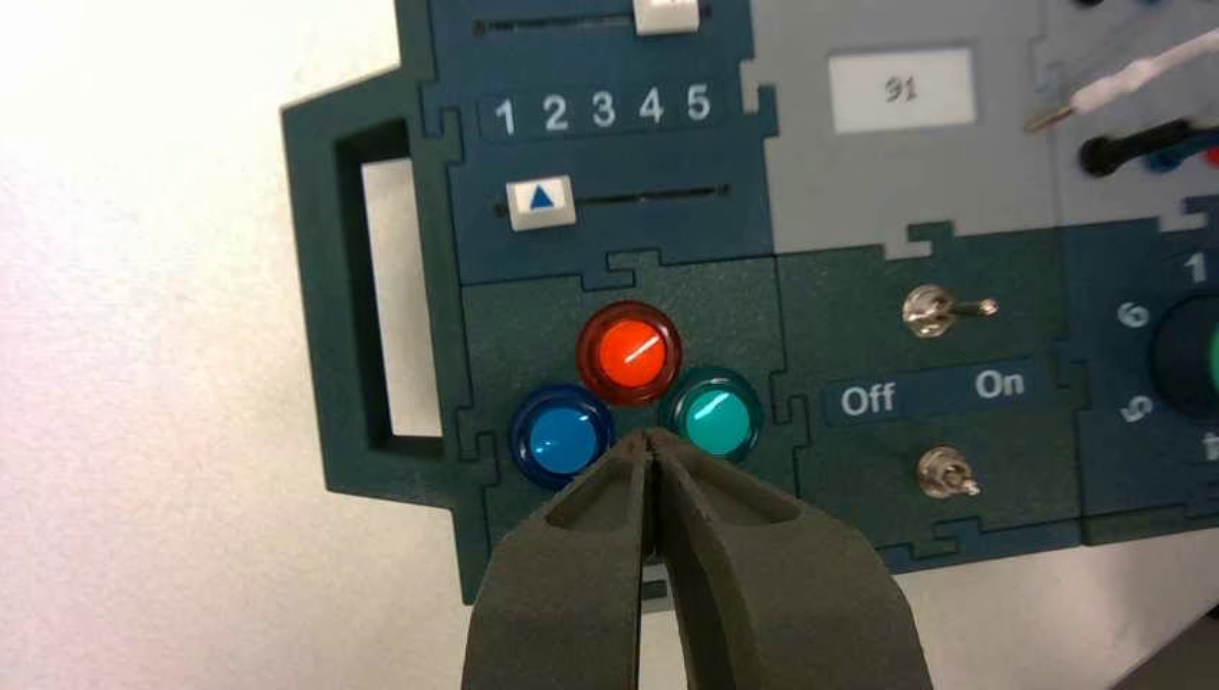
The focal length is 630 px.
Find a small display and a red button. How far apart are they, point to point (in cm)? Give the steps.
Small display: at (902, 91), depth ≈ 20.6 cm
Red button: at (631, 352), depth ≈ 19.1 cm
Offset across the image ≈ 12.6 cm
Depth offset = 20.6 - 19.1 = 1.5 cm
Total distance = sqrt(offset across the image^2 + depth offset^2) = sqrt(12.6^2 + 1.5^2) = 12.7 cm
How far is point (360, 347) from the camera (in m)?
0.196
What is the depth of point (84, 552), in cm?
26.8
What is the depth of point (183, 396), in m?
0.270
